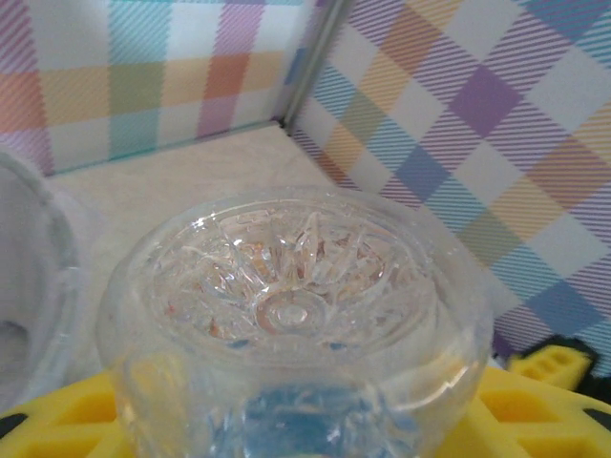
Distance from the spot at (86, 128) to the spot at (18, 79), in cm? 11.9 centimetres
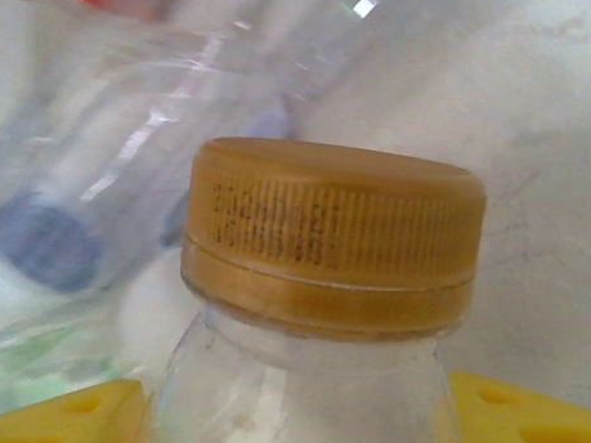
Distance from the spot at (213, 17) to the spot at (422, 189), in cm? 11.5 centimetres
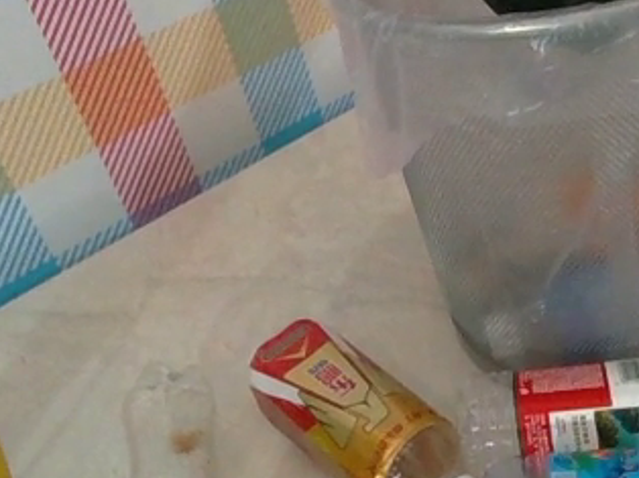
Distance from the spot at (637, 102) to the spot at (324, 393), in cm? 25.4 centimetres
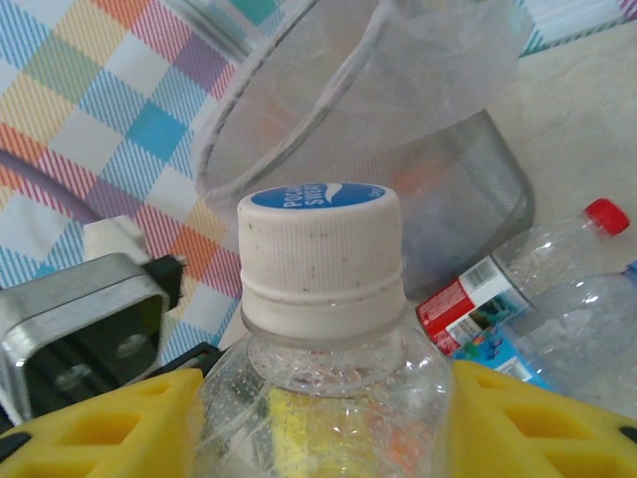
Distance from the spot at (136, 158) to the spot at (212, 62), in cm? 26.0 centimetres
